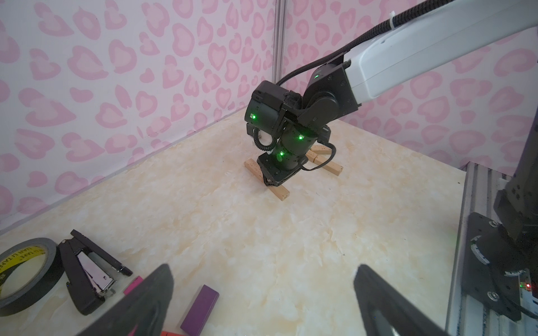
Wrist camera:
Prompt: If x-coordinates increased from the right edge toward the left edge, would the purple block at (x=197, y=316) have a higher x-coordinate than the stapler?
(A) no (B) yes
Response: A

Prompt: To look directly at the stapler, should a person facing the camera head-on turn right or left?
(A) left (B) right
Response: B

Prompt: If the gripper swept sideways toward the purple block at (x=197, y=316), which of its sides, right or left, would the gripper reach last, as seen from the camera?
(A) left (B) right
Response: A

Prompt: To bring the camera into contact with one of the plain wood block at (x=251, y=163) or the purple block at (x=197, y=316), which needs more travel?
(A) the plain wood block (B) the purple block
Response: A

